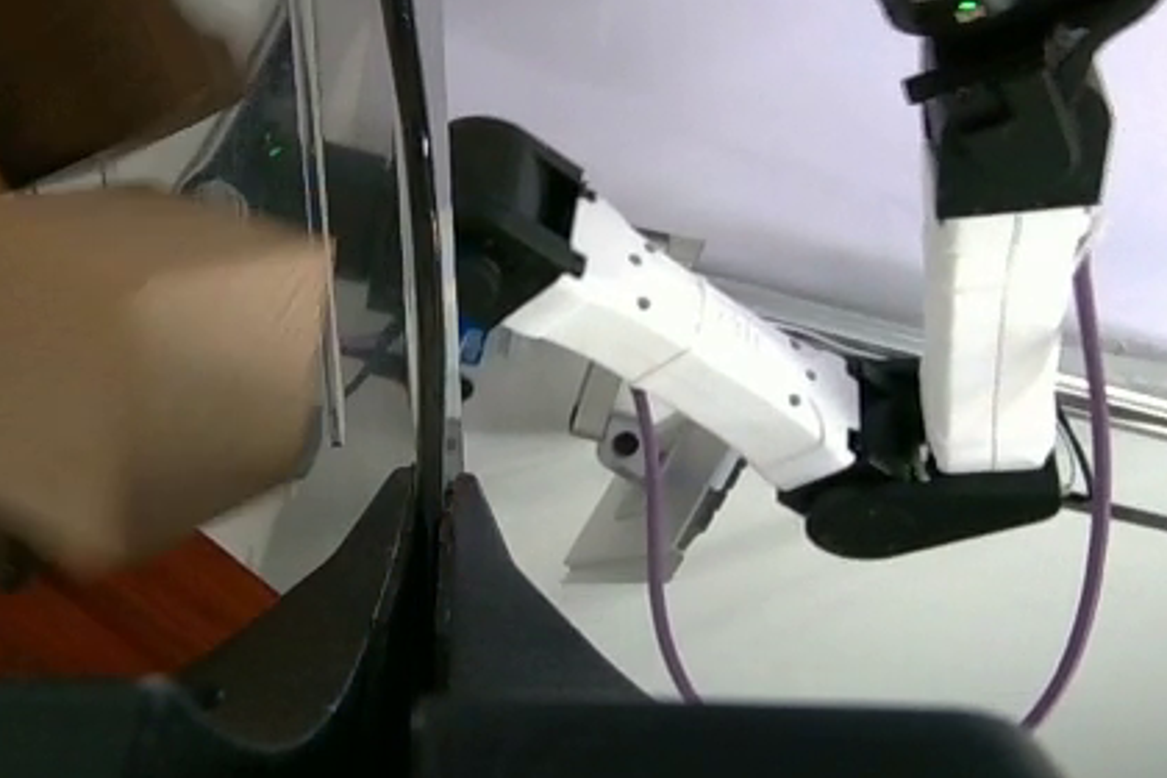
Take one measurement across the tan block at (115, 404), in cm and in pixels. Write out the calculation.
Actual size ~ 4.6 cm
Edges: (100, 566), (136, 193)
Size in pixels = sqrt((136 - 100)**2 + (566 - 193)**2) = 375 px
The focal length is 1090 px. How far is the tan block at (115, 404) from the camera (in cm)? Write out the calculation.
Depth = focal length * actual size / size in pixels = 1090 * 4.6 / 375 = 13.4 cm
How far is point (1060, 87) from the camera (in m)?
0.365
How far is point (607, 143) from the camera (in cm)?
81.9
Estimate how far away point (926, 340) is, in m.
0.494
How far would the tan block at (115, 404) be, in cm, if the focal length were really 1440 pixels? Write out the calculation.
Depth = focal length * actual size / size in pixels = 1440 * 4.6 / 375 = 17.7 cm
